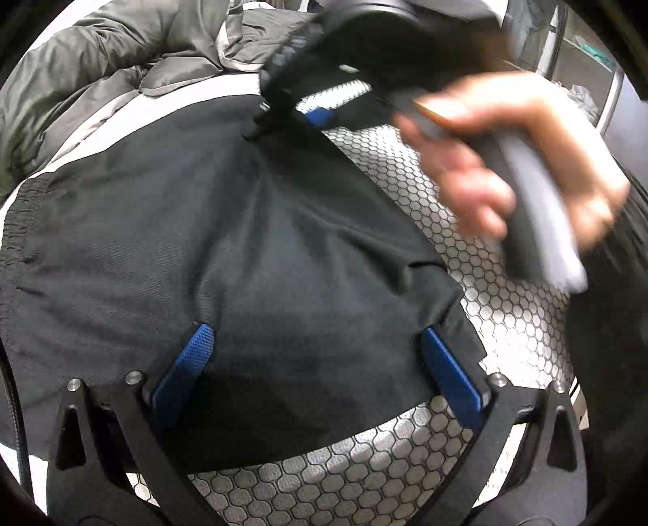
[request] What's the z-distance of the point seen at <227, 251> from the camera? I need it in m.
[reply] About 0.15 meters
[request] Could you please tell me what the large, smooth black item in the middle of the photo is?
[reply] It is a piece of black fabric, apparently part of a garment.
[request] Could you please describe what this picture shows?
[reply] A close-up view shows dark fabric items lying on a silvery surface with a honeycomb-like pattern, with black gripper fingers with blue pads at the bottom and a hand holding a grey and black device at the upper right.
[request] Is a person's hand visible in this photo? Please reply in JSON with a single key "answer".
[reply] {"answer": "yes"}
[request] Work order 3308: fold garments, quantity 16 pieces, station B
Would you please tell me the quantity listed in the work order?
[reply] The quantity listed is 16 pieces.
